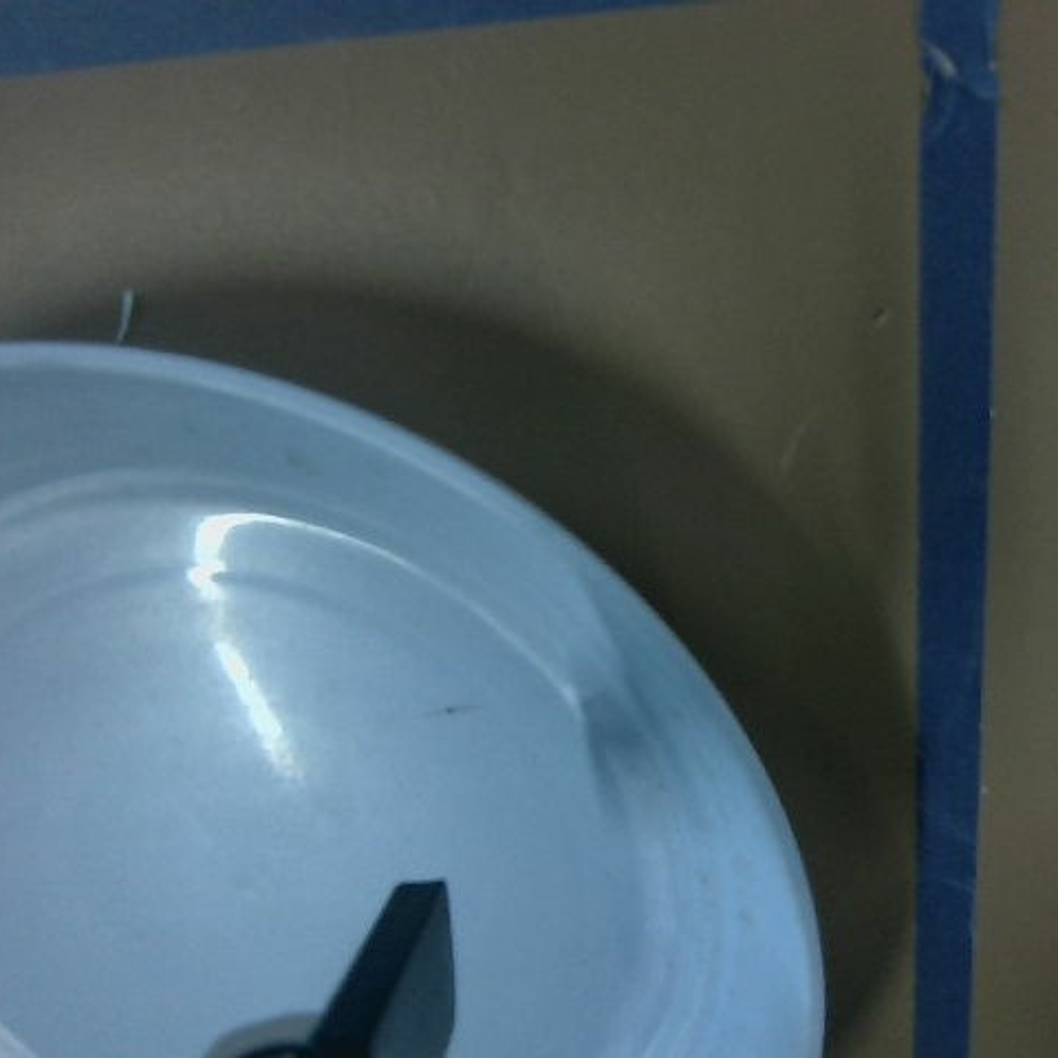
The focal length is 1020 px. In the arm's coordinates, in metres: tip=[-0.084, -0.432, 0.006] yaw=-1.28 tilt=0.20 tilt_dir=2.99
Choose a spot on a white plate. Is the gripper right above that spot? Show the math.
White plate: at (292, 671)
Where the gripper would land: (757, 900)
Gap right in the picture ≈ -0.074 m
Gap up in the picture ≈ 0.036 m
Picture right, in the arm's axes = (cos(yaw), sin(yaw)) = (cos(-1.28), sin(-1.28)) = (0.287, -0.958)
Picture up, in the arm's axes = (-sin(yaw), cos(yaw)) = (0.958, 0.287)
Move = gap right × picture right + gap up × picture up = -0.074 × (0.287, -0.958) + 0.036 × (0.958, 0.287) = (0.013, 0.081) m
Goal = tip + move = (-0.084, -0.432) + (0.013, 0.081) = (-0.071, -0.351) m
Distance to move = √(0.013² + 0.081²) = 0.082 m
Lined up (within 0.02 m)? 0.082 ≥ 0.02, so no
